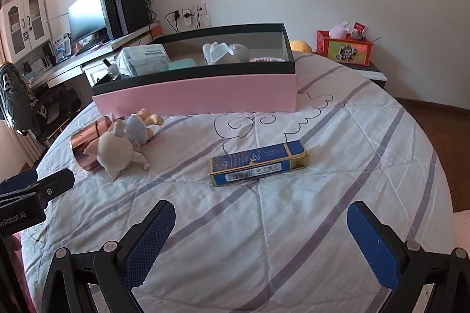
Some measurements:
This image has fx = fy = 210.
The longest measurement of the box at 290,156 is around 7.8 centimetres.
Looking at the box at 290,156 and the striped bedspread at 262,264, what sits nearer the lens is the striped bedspread.
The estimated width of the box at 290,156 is 2.3 centimetres.
